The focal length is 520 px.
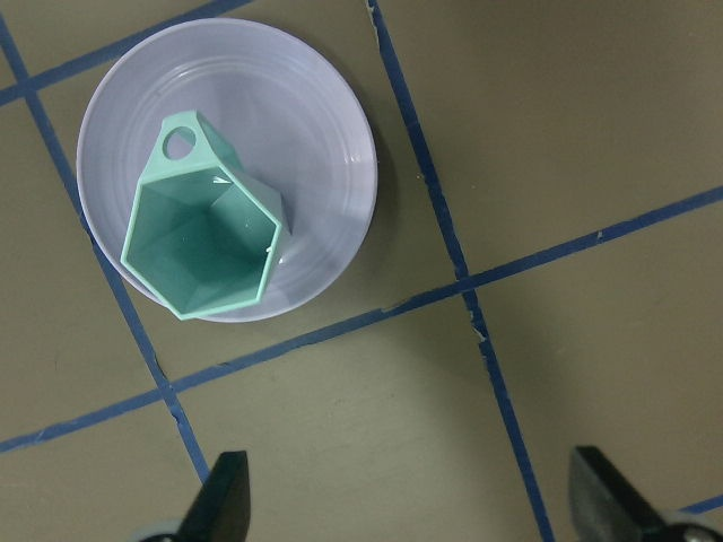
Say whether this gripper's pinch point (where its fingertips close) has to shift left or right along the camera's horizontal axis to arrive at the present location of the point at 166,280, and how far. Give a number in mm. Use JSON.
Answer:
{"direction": "left", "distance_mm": 126}

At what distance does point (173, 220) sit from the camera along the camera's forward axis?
0.321 metres

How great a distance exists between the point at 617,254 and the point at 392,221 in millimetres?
166

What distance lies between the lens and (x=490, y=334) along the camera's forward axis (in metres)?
0.395

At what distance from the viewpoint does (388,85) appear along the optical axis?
363 mm

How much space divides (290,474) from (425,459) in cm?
10.8

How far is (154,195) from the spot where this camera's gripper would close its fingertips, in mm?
204

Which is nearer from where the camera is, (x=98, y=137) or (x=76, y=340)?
(x=98, y=137)

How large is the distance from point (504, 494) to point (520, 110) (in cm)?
29.5

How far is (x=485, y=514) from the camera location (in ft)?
1.383

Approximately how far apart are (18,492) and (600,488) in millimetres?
466

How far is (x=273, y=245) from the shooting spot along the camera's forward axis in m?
0.278

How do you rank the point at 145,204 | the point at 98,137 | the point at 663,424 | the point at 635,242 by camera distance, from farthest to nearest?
the point at 663,424 > the point at 635,242 > the point at 98,137 > the point at 145,204

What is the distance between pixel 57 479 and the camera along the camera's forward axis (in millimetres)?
419

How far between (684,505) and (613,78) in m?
0.336

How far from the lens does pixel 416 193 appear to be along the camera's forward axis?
1.234 feet

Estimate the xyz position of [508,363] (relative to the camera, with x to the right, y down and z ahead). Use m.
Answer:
(0.110, 0.068, 0.398)

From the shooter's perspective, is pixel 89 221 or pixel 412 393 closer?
pixel 89 221

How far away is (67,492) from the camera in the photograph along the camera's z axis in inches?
16.58

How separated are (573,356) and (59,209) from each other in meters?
0.397

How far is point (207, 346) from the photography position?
0.399 meters

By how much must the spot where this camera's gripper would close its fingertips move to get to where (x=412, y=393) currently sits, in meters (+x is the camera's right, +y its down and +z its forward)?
(0.025, 0.035, 0.244)

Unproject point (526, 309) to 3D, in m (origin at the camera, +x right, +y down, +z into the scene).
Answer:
(0.121, 0.027, 0.391)

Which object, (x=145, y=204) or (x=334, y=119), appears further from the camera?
(x=334, y=119)

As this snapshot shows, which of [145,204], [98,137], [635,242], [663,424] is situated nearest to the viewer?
[145,204]

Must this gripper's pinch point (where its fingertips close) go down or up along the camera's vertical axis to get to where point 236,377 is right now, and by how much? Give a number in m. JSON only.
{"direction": "down", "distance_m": 0.023}

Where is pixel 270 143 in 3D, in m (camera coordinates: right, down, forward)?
(-0.066, -0.091, 0.369)
